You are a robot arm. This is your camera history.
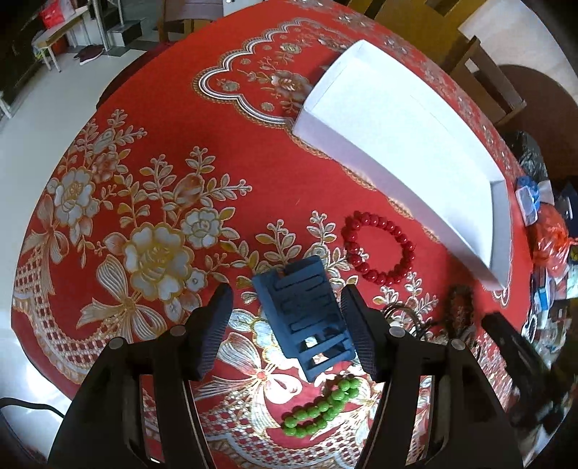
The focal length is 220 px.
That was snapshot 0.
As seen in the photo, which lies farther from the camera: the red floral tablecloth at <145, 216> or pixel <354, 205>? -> Pixel <354, 205>
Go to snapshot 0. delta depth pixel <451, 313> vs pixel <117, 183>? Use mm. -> 54mm
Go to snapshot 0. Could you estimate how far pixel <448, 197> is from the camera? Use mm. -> 211mm
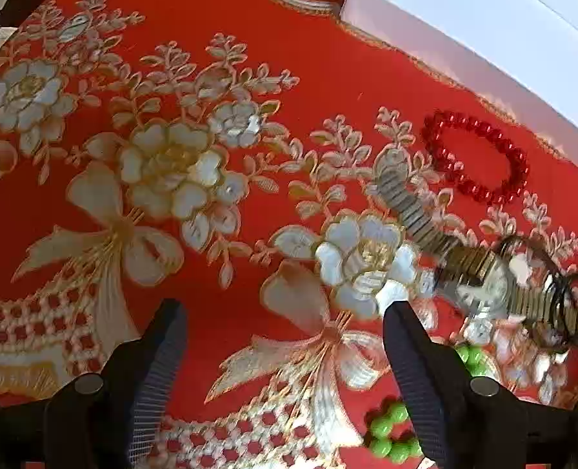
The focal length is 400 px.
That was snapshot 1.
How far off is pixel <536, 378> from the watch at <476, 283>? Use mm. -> 78mm
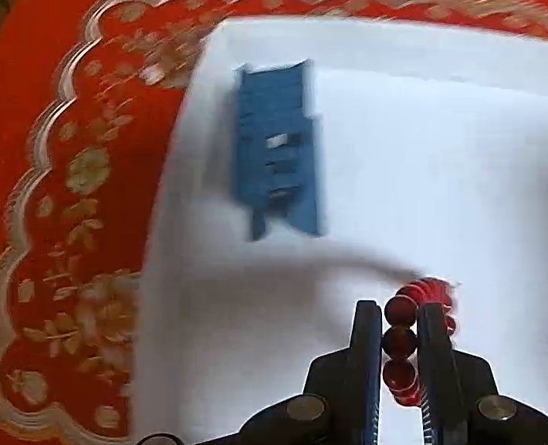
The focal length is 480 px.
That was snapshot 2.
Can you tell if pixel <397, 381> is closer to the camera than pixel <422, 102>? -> Yes
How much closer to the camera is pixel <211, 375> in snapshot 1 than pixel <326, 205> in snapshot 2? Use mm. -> 58mm
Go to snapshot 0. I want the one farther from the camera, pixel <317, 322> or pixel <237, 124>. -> Pixel <237, 124>
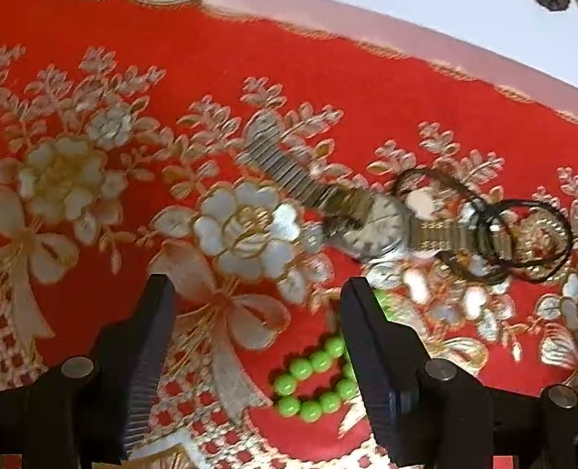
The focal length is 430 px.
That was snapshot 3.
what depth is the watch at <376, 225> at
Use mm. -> 199mm
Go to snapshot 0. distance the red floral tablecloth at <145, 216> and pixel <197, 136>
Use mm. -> 74mm
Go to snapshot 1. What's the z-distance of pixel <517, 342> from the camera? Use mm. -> 183mm
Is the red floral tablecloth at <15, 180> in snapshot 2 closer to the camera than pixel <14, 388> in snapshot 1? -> No
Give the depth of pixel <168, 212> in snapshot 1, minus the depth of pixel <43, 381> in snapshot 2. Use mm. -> -31mm
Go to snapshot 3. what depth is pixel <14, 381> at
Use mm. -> 165mm
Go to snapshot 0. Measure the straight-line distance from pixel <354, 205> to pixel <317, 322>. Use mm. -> 101mm
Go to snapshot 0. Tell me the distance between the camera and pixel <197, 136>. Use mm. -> 153mm
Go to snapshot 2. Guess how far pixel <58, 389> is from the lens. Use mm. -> 202mm
